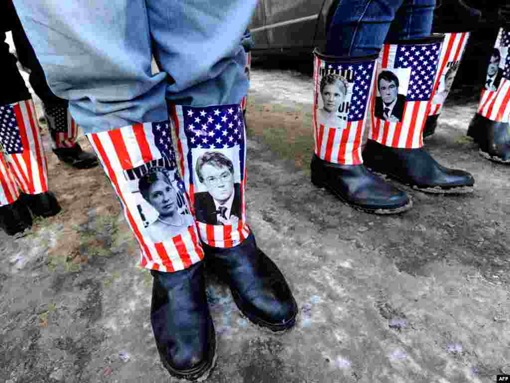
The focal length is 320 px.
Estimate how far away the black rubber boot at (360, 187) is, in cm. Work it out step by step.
Endpoints: (311, 157), (410, 207)
Physical size: about 37.6 cm
Size in pixels = sqrt((410 - 311)^2 + (207 - 157)^2) = 111 px
Depth = focal length * physical size / size in pixels = 320 * 37.6 / 111 = 108.4 cm
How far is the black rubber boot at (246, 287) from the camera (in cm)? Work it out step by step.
Endpoints: (226, 247), (288, 329)
Physical size: about 23.5 cm
Size in pixels = sqrt((288 - 226)^2 + (329 - 247)^2) = 103 px
Depth = focal length * physical size / size in pixels = 320 * 23.5 / 103 = 73.0 cm
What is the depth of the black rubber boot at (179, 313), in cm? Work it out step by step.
Endpoints: (173, 272), (192, 380)
Physical size: about 22.8 cm
Size in pixels = sqrt((192 - 173)^2 + (380 - 272)^2) = 110 px
Depth = focal length * physical size / size in pixels = 320 * 22.8 / 110 = 66.3 cm
